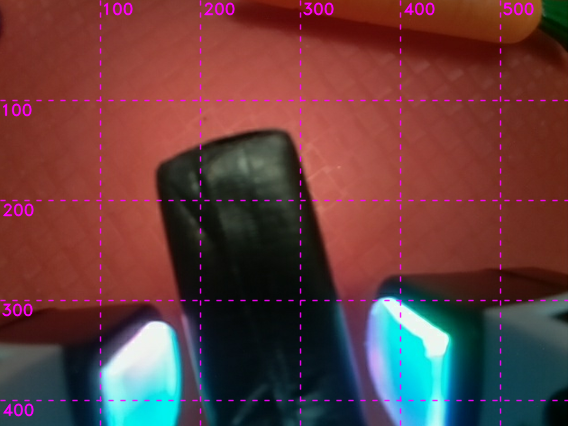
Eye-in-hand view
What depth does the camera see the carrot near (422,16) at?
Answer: Roughly 8.4 centimeters.
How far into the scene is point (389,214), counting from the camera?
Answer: Roughly 9.1 centimeters.
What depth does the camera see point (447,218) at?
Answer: Roughly 9.3 centimeters.
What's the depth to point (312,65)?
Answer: Roughly 9.3 centimeters.
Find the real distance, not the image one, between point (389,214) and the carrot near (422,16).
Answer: Roughly 5.9 centimeters.
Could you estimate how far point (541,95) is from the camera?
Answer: Roughly 10.1 centimeters.
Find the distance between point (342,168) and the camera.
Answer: Roughly 9.1 centimeters.
